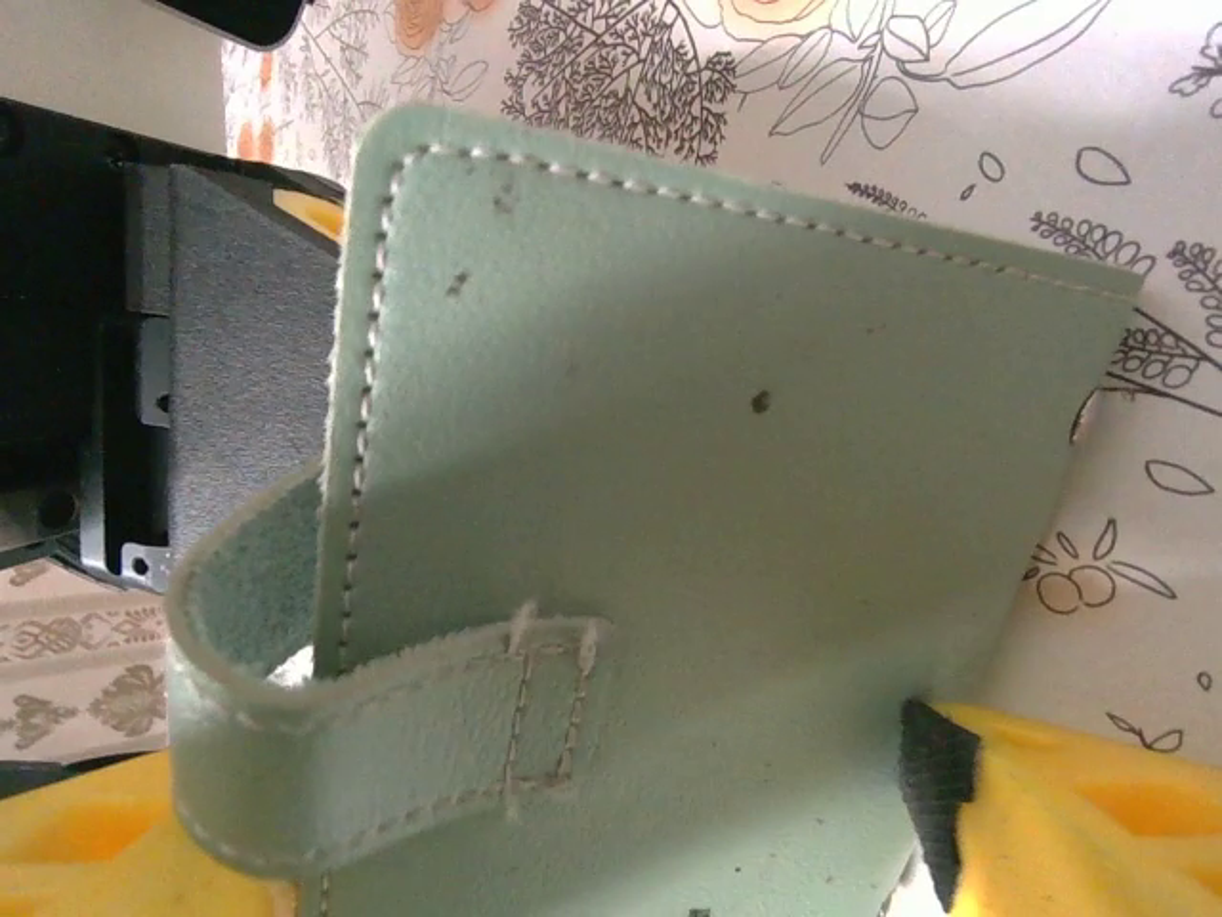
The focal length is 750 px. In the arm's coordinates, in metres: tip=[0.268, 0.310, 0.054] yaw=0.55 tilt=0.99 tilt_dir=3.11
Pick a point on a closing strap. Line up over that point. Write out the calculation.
Closing strap: at (380, 765)
Where the gripper would land: (822, 684)
Gap right in the image ≈ 0.020 m, ignoring height (the point only appears left of the landing spot because of the viewpoint)
Gap up in the image ≈ 0.011 m, ignoring height (the point only appears below the landing spot because of the viewpoint)
Image right, in the arm's axes = (cos(yaw), sin(yaw)) = (cos(0.55), sin(0.55)) = (0.853, 0.523)
Image up, in the arm's axes = (-sin(yaw), cos(yaw)) = (-0.523, 0.853)
Move = gap right × image right + gap up × image up = 0.020 × (0.853, 0.523) + 0.011 × (-0.523, 0.853) = (0.011, 0.020) m
Target = tip + move = (0.268, 0.310) + (0.011, 0.020) = (0.279, 0.330) m
Length of the move = √(0.011² + 0.020²) = 0.023 m
Lined up before moving (within 0.02 m)? 0.023 ≥ 0.02, so no
